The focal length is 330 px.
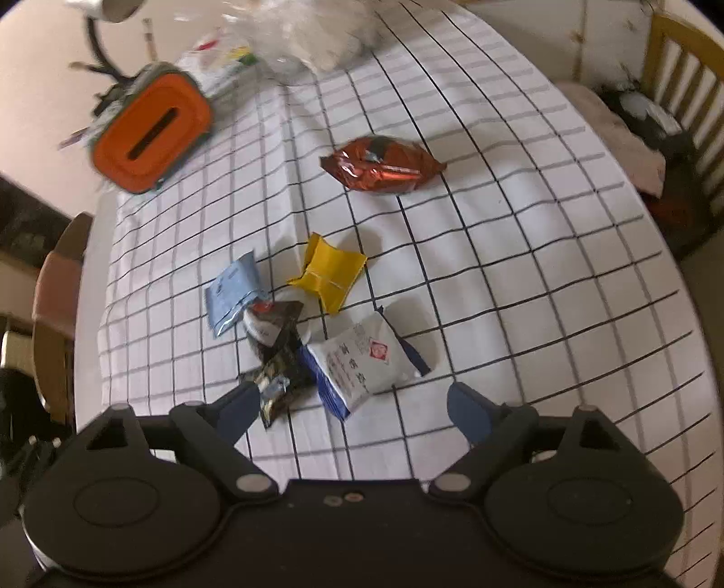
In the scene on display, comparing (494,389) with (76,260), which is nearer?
(494,389)

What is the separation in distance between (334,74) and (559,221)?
14.33 inches

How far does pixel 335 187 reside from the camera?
0.326m

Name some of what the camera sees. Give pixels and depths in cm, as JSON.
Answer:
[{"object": "red foil packet", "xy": [383, 164], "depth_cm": 24.1}]

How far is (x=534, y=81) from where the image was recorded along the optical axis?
0.294 m

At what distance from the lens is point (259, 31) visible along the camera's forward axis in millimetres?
329

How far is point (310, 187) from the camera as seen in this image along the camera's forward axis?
1.111 ft

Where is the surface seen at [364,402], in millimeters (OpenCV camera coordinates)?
(7, 69, 240)

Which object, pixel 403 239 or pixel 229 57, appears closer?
pixel 403 239

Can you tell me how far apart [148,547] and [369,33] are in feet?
1.760

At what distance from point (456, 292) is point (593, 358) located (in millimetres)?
125

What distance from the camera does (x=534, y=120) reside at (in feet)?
0.918

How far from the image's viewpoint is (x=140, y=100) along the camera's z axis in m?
0.321

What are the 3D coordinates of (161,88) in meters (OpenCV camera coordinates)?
(-0.263, -0.298, 0.330)

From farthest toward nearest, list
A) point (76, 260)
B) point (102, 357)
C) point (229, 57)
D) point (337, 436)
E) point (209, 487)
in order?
point (76, 260) → point (229, 57) → point (102, 357) → point (337, 436) → point (209, 487)

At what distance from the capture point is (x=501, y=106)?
0.975 feet

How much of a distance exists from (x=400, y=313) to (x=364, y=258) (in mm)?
57

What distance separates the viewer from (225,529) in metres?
0.043
